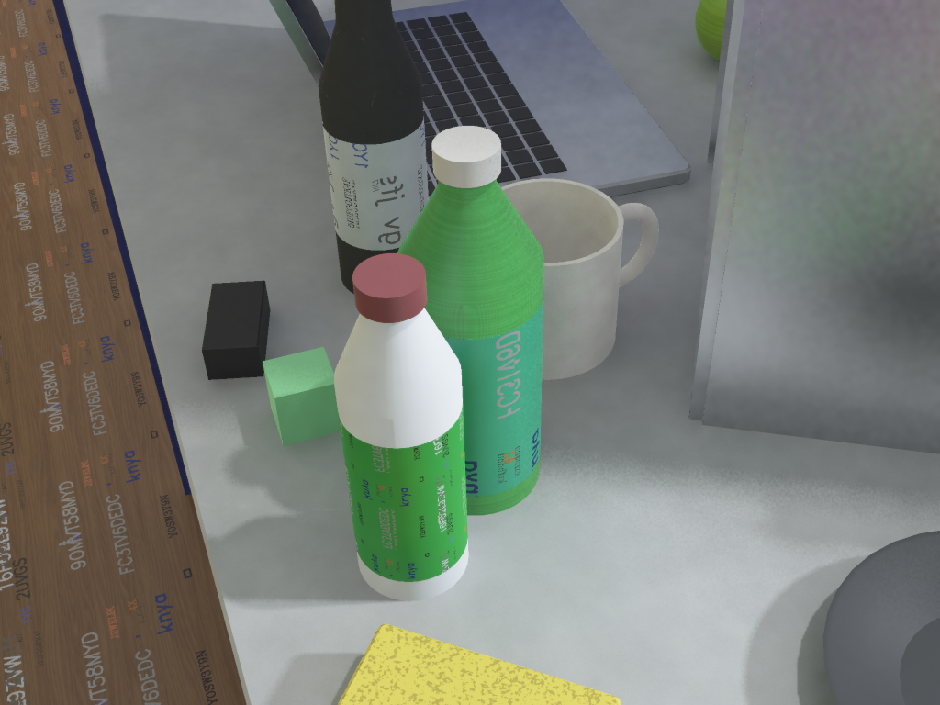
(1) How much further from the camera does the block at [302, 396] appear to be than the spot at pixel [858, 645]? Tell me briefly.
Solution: Something like 10.5 cm.
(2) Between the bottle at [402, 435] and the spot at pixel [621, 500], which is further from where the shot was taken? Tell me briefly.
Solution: The more distant is the spot at pixel [621, 500].
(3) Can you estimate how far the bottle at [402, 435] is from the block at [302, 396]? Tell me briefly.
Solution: Somewhere around 15.2 cm.
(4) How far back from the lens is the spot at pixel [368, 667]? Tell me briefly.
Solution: Approximately 53.2 cm.
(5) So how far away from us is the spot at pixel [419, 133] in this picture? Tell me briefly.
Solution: The spot at pixel [419, 133] sits about 70.6 cm away.
